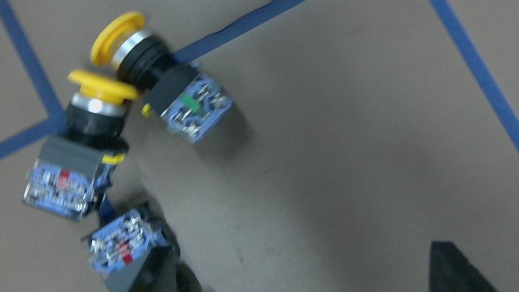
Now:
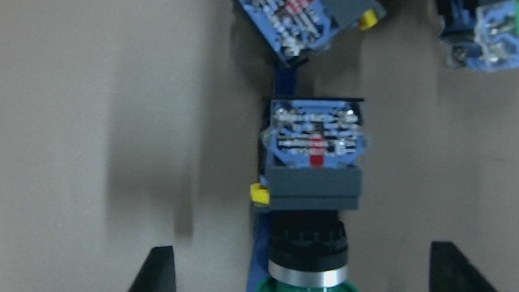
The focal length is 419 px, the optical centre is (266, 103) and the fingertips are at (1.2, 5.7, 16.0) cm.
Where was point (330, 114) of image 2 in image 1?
[118, 228]
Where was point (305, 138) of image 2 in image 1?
[113, 251]
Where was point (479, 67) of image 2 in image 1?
[194, 140]
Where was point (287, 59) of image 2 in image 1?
[77, 214]
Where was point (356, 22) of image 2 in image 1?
[104, 166]
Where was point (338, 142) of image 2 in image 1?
[132, 241]
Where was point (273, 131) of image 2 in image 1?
[92, 259]
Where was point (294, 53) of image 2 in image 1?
[79, 208]
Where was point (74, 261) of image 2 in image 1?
out of view
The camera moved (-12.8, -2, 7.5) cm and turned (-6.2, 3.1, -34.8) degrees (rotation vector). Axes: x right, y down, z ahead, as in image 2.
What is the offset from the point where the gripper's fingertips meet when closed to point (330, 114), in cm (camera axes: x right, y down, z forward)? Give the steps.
In image 1: (118, 228)
Lens distortion: small
Corrected for the turn = (118, 228) rotated by (6.2, -3.1, 34.8) degrees = (63, 72)
Disparity in x = 63 − 330 = -267 px
Pixels from centre = 63 − 266 = -203 px
Depth = (focal length × move right − pixels from centre × move ahead) / disparity = (419 × (-12.8) − (-203) × 7.5) / (-267) = (-5363.2 − (-1522.5)) / (-267) = -3840.7 / (-267) = 14.4 cm
Right of the camera = (x − centre x) × depth / focal length = (330 − 266) × 14.4 / 419 = 2.2 cm
Down from the camera = (y − centre y) × depth / focal length = (114 − 103) × 14.4 / 419 = 0.4 cm
From the fingertips = (right, down, depth) − fingertips = (2.2, 0.4, 14.4) − (1.2, 5.7, 16.0) = (1.0, -5.3, -1.6) cm
Between the fingers? no
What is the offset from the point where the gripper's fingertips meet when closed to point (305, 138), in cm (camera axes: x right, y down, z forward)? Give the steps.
In image 1: (113, 251)
Lens distortion: small
Corrected for the turn = (113, 251) rotated by (6.2, -3.1, 34.8) degrees = (46, 88)
Disparity in x = 46 − 305 = -259 px
Pixels from centre = 46 − 266 = -220 px
Depth = (focal length × move right − pixels from centre × move ahead) / disparity = (419 × (-12.8) − (-220) × 7.5) / (-259) = (-5363.2 − (-1650)) / (-259) = -3713.2 / (-259) = 14.3 cm
Right of the camera = (x − centre x) × depth / focal length = (305 − 266) × 14.3 / 419 = 1.3 cm
Down from the camera = (y − centre y) × depth / focal length = (138 − 103) × 14.3 / 419 = 1.2 cm
From the fingertips = (right, down, depth) − fingertips = (1.3, 1.2, 14.3) − (1.2, 5.7, 16.0) = (0.1, -4.5, -1.7) cm
Between the fingers? no
